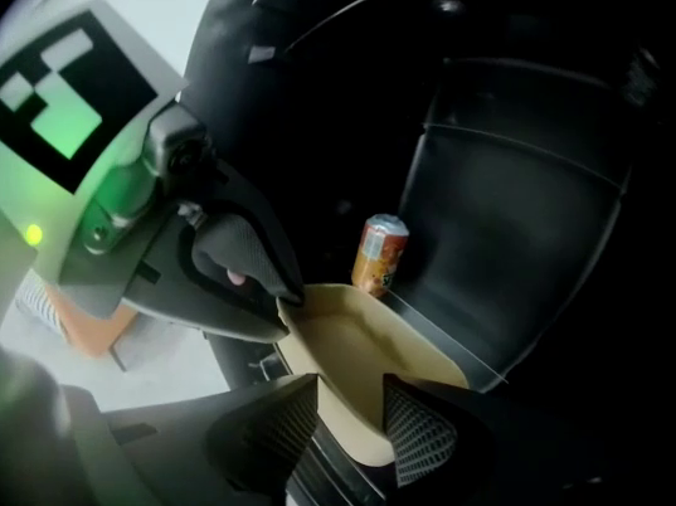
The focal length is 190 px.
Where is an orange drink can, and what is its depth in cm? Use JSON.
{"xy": [380, 256], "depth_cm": 25.9}
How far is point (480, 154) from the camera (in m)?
0.205
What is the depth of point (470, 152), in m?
0.214
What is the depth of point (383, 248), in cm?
25.3
